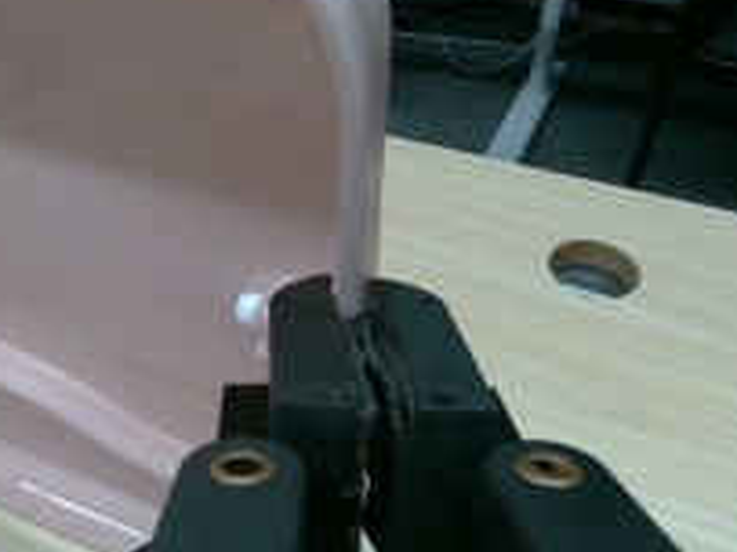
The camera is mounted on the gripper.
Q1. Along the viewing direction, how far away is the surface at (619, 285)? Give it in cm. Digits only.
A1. 46.9

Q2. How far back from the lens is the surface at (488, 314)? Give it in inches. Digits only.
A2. 17.1

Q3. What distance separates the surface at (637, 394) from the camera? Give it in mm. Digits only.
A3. 398

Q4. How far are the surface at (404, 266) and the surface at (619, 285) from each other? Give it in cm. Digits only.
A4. 12.3

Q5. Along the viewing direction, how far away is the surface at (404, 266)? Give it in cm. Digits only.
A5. 45.7

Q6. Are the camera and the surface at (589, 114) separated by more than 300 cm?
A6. no

